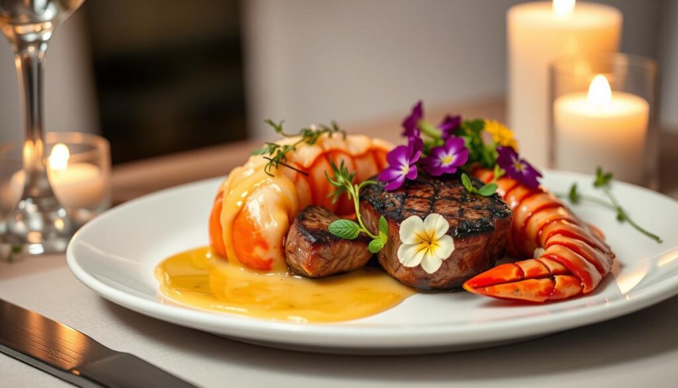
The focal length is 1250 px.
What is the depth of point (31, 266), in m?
0.651
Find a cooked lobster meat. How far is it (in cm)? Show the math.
Position in the image: (284, 196)
Edge pixels: (212, 247), (371, 138)
Size in the image = sqrt((371 - 212)**2 + (247 - 138)**2) = 193 px
Actual size ~ 9.4 cm
Distance from the camera = focal length * actual size / size in the image = 1250 * 9.4 / 193 = 60.9 cm
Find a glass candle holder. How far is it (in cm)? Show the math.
Position in the image: (604, 117)
Edge pixels: (588, 57), (625, 181)
Size in the image = sqrt((625 - 588)**2 + (181 - 57)**2) = 129 px
Actual size ~ 7.8 cm
Distance from the camera = focal length * actual size / size in the image = 1250 * 7.8 / 129 = 75.6 cm
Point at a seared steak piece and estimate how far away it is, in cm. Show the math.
Position in the image: (461, 217)
Edge pixels: (360, 211), (505, 242)
Size in the image = sqrt((505 - 360)**2 + (242 - 211)**2) = 148 px
Actual size ~ 6.8 cm
Distance from the camera = focal length * actual size / size in the image = 1250 * 6.8 / 148 = 57.4 cm
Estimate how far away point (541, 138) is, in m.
0.841
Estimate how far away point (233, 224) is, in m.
0.607
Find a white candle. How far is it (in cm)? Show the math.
Position in the image: (602, 131)
Edge pixels: (553, 103), (643, 157)
Size in the image = sqrt((643 - 553)**2 + (157 - 103)**2) = 105 px
Actual size ~ 6.3 cm
Distance from the camera = focal length * actual size / size in the image = 1250 * 6.3 / 105 = 75.0 cm
